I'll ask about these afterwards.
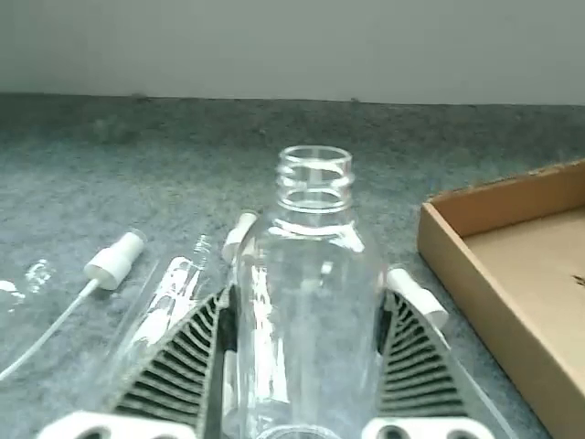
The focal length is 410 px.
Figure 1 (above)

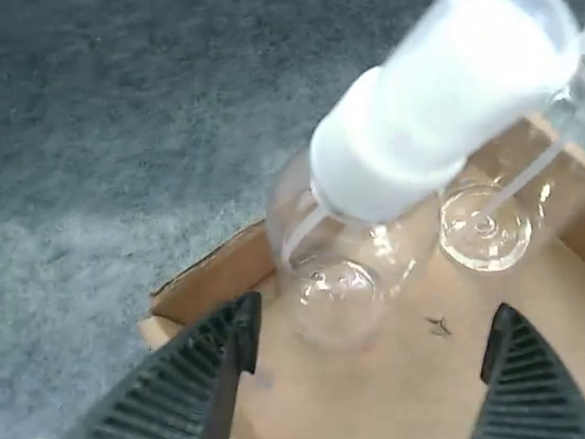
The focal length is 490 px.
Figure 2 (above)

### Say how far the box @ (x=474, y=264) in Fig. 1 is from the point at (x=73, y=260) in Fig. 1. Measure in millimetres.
260 mm.

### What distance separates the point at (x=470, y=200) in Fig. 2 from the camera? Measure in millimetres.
202 mm.

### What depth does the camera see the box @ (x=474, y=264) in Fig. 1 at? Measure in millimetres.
217 mm.

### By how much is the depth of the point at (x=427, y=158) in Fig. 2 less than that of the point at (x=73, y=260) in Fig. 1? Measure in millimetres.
218 mm.

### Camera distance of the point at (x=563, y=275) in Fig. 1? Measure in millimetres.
259 mm.

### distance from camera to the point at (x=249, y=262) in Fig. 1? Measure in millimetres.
110 mm.

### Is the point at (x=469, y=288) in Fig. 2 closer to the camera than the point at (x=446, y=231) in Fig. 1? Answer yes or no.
Yes.

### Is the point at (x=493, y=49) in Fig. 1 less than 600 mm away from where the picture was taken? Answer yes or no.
Yes.

